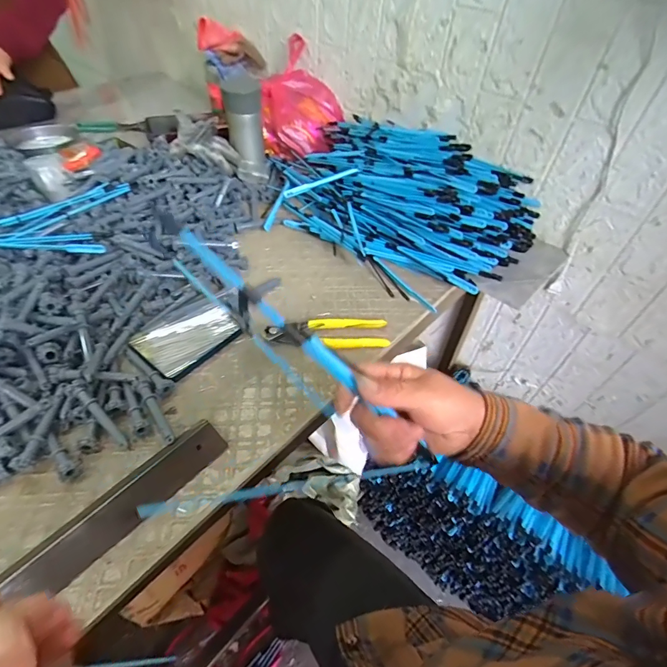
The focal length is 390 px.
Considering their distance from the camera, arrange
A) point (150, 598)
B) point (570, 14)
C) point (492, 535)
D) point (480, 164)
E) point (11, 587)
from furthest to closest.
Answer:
point (150, 598)
point (492, 535)
point (480, 164)
point (570, 14)
point (11, 587)

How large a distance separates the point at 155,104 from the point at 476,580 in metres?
1.477

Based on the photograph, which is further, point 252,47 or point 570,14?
point 252,47

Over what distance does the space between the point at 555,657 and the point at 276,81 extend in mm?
926

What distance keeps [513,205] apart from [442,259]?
0.148m

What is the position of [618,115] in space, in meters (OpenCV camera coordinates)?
(0.388, -0.297, 0.528)

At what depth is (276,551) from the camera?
54.2cm

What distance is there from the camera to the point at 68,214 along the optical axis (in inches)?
23.12

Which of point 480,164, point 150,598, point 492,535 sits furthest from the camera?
point 150,598

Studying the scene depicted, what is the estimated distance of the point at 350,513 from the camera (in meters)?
0.927

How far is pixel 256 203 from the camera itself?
2.426 ft

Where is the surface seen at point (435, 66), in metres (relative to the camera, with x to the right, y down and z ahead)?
(0.174, -0.457, 0.662)

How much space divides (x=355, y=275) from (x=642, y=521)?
0.449m

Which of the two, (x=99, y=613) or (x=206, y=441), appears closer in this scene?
(x=99, y=613)

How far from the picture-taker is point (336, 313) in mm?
564

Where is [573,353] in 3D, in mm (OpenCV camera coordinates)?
(467, 38, 754)

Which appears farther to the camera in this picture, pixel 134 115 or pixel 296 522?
pixel 134 115

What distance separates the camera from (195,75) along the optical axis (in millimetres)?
1108

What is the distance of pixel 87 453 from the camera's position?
1.327ft

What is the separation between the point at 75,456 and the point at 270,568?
0.991 ft

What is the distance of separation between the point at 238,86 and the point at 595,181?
0.610 meters

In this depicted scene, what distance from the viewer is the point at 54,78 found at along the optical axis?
102.3 centimetres

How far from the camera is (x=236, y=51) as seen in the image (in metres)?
0.872
